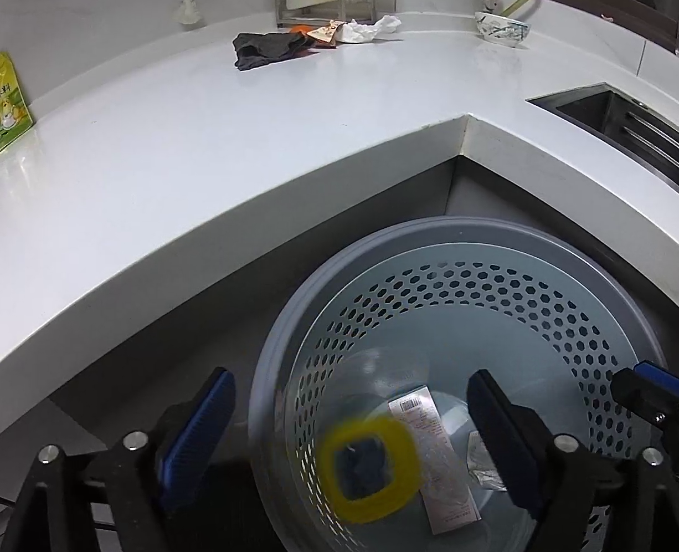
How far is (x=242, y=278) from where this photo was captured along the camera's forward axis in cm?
18.9

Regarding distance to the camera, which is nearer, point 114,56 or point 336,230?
point 336,230

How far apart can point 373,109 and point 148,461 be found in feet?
0.761

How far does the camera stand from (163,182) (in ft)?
0.538

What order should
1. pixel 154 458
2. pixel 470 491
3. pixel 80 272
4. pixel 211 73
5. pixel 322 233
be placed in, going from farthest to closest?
1. pixel 211 73
2. pixel 470 491
3. pixel 322 233
4. pixel 80 272
5. pixel 154 458

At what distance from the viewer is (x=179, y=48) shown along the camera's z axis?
497mm

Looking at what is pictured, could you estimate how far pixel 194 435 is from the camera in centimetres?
7.8

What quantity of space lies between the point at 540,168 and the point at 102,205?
0.905 feet

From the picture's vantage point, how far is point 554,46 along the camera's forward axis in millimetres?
506

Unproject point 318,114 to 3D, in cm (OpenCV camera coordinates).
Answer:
(-1.5, -10.9, 21.1)

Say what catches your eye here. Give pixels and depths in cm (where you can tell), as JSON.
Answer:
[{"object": "dark cloth", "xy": [266, 49], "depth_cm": 32.2}, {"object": "patterned bowl", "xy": [501, 26], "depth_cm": 45.4}, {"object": "sink", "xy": [628, 127]}, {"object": "grey perforated trash bin", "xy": [462, 254], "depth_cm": 24.7}, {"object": "white L-shaped counter", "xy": [185, 159], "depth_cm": 17.9}, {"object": "orange wrapper", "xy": [321, 35], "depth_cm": 36.4}]

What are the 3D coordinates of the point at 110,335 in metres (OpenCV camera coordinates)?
(-0.108, 0.027, 0.131)

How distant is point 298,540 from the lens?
11.6 cm

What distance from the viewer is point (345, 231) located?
22.3 centimetres

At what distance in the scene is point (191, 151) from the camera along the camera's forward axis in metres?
0.186

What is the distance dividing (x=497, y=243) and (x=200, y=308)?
0.208 metres

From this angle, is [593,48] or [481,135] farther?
[593,48]

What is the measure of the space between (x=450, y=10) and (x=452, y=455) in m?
0.800
